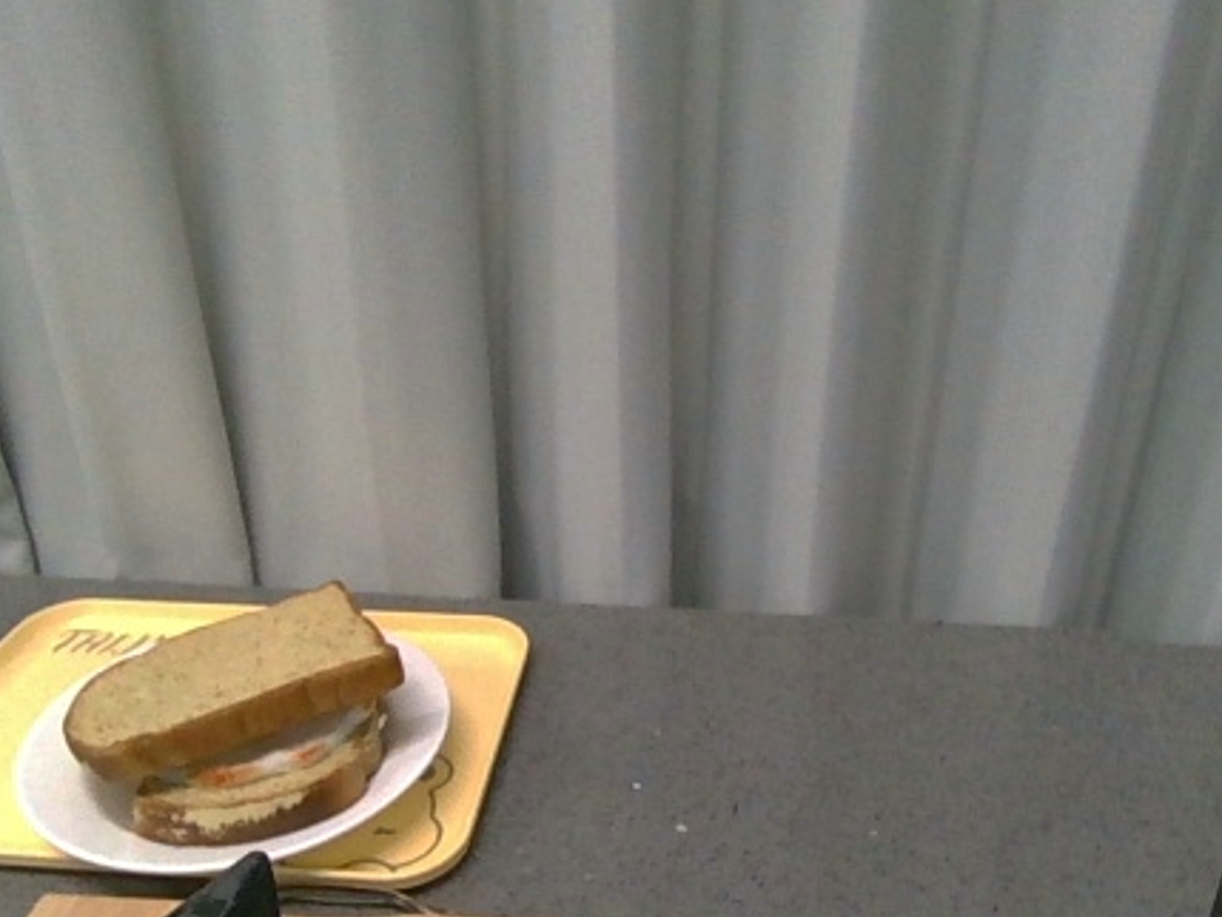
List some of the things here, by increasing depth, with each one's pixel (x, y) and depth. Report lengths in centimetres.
sandwich: [260, 724], 49.7 cm
white plate: [86, 815], 50.3 cm

